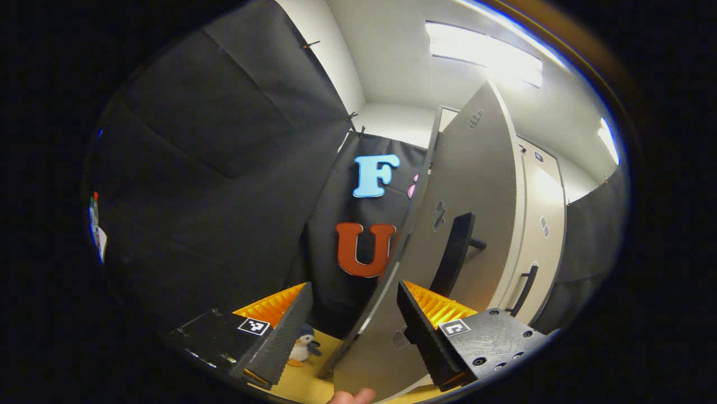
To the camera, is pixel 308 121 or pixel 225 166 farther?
pixel 308 121

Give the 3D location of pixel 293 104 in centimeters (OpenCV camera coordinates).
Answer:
(-33.4, -55.6, 70.3)

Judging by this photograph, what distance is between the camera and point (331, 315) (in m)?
0.882

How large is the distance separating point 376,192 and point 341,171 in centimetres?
29.5

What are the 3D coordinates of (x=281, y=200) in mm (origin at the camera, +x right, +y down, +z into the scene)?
(-403, -30, 842)

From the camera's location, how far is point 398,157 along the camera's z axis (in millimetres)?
1282

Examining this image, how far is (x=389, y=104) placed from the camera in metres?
2.198

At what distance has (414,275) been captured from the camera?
0.838ft

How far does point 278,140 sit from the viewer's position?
71.1 centimetres

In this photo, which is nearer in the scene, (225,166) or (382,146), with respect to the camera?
(225,166)

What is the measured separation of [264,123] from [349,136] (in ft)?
2.954

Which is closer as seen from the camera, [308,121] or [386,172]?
[308,121]

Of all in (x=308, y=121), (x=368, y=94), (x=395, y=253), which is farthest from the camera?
(x=368, y=94)

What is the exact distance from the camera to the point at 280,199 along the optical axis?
83.2cm

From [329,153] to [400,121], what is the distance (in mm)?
1311

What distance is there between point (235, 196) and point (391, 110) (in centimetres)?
224.5

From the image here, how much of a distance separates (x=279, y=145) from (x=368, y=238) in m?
0.752

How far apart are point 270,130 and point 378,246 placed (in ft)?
2.895

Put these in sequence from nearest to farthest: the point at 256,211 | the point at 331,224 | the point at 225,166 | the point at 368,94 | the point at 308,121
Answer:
the point at 225,166 → the point at 256,211 → the point at 308,121 → the point at 331,224 → the point at 368,94

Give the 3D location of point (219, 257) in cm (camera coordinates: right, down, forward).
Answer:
(-56.0, 23.4, 51.8)

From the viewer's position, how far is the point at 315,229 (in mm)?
1058

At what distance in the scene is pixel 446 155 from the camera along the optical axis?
1.116ft

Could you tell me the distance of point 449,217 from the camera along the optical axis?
0.231 m
